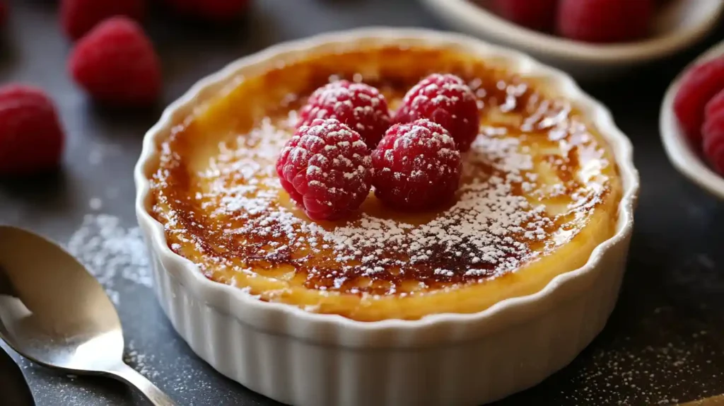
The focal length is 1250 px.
Question: What is the maximum extent of the fresh raspberry cluster near (378, 148)? (Unit: millimeters)
Answer: Approx. 42 millimeters.

Question: open gripper how much for the raspberry near (326, 169)? (Unit: millimeters)
Answer: Approx. 20 millimeters.

Question: Depth estimate for the fresh raspberry cluster near (378, 148), please. (Unit: millimeters)
Answer: Approx. 252 millimeters.

Question: The raspberry near (326, 169) — depth? (Unit: millimeters)
Answer: Approx. 241 millimeters.

